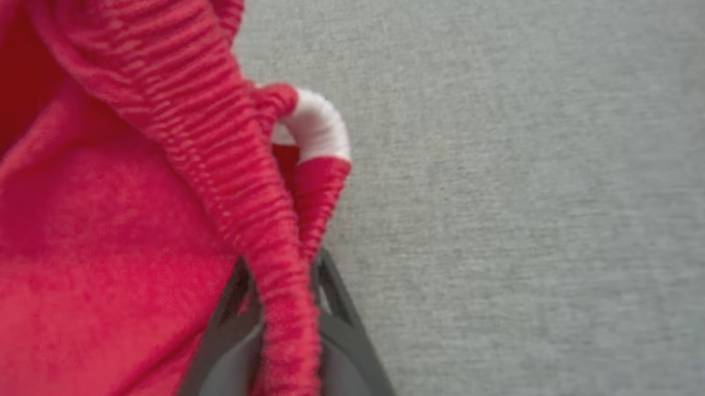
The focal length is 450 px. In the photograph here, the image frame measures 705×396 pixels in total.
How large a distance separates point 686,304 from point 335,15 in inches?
5.82

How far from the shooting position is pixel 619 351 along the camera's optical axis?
10.7 cm

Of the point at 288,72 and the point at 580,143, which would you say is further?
the point at 288,72

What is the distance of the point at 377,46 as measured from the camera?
173 millimetres

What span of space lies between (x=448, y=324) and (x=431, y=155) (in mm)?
52

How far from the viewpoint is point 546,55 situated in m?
0.17

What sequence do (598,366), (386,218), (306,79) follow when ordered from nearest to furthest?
(598,366), (386,218), (306,79)

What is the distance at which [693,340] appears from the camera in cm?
10.9

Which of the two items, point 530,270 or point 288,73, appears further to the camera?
point 288,73

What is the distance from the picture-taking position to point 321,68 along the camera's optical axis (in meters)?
0.17

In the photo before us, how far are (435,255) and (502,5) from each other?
0.12 metres

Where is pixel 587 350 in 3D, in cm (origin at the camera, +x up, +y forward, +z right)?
(-3.4, 10.7, 5.1)

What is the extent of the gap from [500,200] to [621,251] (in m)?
0.03

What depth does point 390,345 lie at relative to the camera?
0.11 meters

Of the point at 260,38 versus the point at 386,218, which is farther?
the point at 260,38

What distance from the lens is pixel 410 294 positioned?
11.4 centimetres

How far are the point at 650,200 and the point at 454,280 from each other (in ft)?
0.19

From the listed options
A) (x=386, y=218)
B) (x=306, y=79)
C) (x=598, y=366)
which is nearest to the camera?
(x=598, y=366)

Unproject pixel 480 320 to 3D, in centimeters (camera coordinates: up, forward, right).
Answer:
(-2.9, 11.0, 2.9)

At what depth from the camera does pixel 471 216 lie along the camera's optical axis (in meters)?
0.13

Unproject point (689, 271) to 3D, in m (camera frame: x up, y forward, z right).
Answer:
(-0.018, 0.119, 0.078)

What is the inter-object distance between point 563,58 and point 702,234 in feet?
0.23

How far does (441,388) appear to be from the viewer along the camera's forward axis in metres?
0.10
